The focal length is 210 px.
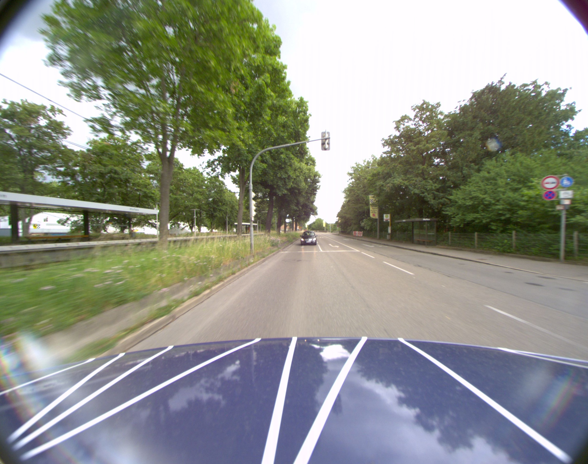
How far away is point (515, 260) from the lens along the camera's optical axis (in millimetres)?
9975

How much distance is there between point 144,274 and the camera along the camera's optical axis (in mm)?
4874

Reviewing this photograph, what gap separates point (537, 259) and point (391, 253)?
664cm

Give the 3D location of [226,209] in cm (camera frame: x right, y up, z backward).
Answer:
(-1418, 506, -4248)

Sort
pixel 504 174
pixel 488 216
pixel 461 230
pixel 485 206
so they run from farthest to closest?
pixel 461 230
pixel 485 206
pixel 504 174
pixel 488 216

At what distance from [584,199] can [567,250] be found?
2.64m

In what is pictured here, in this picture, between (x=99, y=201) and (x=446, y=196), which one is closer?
(x=446, y=196)

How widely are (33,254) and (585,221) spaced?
2693 cm

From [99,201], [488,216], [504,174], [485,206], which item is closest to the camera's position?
[488,216]

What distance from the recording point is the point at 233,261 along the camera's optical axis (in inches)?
331

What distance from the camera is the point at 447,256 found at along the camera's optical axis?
12.6m

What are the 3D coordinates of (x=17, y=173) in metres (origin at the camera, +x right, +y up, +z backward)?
(-18.95, 4.15, -14.11)

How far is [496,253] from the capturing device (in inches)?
464

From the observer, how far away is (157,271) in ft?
16.8

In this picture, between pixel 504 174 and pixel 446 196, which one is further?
pixel 446 196

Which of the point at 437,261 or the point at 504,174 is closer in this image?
the point at 437,261

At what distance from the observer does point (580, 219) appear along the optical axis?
30.4 ft

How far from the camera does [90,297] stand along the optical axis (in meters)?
3.16

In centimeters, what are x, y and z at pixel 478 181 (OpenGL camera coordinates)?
(1191, 342, -1342)

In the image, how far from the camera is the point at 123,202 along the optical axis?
25011 millimetres

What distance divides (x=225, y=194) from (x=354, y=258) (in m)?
36.5

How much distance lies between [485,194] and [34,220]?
3200 cm

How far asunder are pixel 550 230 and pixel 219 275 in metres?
14.8
